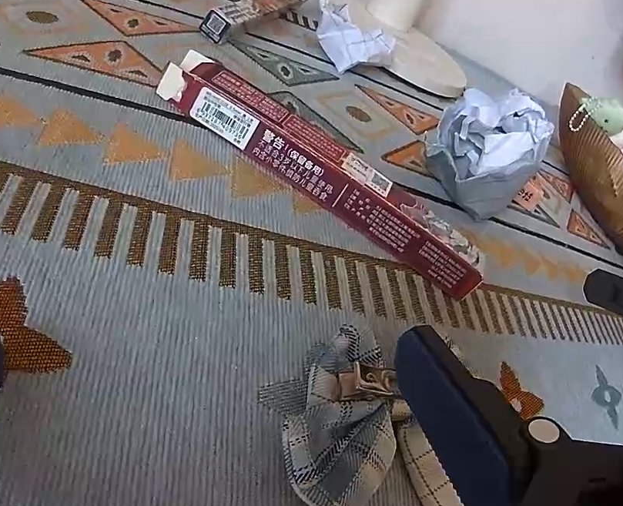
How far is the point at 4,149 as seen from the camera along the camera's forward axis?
0.461 ft

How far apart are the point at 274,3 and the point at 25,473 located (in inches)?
13.19

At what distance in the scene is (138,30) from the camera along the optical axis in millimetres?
238

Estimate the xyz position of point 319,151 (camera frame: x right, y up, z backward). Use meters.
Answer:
(0.004, 0.043, -0.201)

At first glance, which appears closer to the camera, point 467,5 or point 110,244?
point 110,244

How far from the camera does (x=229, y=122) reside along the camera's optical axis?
20.1 cm

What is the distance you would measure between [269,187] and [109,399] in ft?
0.381

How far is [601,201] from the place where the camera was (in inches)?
14.76

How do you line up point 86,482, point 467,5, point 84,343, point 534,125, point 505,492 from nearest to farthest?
point 505,492, point 86,482, point 84,343, point 534,125, point 467,5

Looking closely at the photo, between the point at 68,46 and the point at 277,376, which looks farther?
the point at 68,46

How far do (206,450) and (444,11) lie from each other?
0.545 metres

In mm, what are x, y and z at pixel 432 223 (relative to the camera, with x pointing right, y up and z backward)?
(55, 12, -208)

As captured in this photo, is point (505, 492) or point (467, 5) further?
point (467, 5)

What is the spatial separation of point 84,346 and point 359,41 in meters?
0.283

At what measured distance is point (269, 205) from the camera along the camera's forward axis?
0.193 m

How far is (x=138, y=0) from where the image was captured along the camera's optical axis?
265mm

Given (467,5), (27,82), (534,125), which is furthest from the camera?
(467,5)

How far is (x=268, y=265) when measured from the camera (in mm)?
171

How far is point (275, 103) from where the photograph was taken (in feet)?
0.679

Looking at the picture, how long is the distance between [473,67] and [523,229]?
0.320 meters

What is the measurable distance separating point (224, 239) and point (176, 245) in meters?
0.019

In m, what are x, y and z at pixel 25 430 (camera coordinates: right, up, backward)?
(-0.066, -0.046, -0.095)

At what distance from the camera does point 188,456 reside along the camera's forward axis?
0.114 metres
